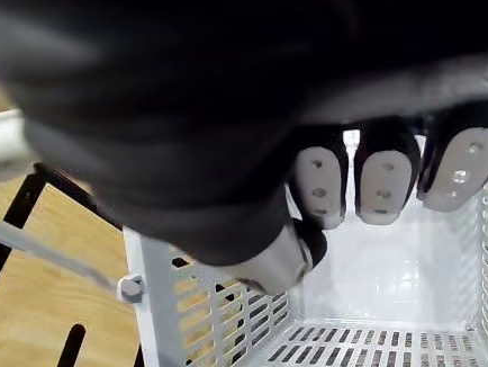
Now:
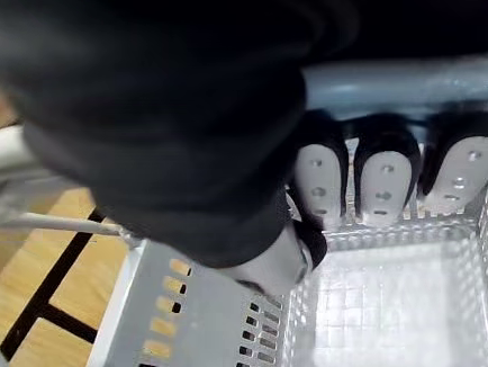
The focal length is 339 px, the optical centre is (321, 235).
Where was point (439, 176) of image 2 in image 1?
on the gripper
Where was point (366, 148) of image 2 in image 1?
on the gripper
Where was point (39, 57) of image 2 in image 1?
on the gripper
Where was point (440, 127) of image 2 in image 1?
on the gripper
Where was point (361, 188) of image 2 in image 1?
on the gripper
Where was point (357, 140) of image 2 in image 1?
on the gripper
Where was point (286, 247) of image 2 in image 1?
on the gripper
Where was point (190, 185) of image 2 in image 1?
on the gripper
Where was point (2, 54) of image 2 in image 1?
on the gripper
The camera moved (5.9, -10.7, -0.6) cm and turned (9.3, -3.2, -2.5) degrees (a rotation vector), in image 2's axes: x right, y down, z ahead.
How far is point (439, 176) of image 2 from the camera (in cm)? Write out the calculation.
Same point in image 1: it moves with the camera, so can't triangulate
Depth ~ 8.7 cm
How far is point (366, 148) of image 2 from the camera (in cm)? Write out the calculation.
Same point in image 1: it moves with the camera, so can't triangulate
Depth ~ 7.9 cm
